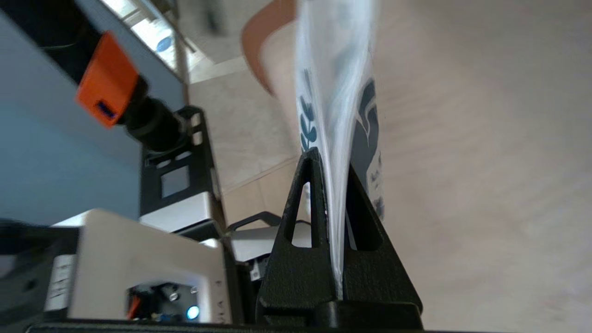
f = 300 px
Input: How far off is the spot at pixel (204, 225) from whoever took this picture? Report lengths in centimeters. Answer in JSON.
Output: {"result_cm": 49.5}
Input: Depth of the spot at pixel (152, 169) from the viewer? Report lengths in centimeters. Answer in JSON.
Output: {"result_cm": 59.7}
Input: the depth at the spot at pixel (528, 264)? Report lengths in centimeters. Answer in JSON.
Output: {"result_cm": 18.5}
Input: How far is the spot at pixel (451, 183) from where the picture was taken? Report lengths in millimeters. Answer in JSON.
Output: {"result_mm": 229}
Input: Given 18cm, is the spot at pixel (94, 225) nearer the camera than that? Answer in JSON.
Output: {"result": false}
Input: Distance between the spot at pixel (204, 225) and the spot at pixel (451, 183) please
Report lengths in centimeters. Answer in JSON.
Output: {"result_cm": 39.2}
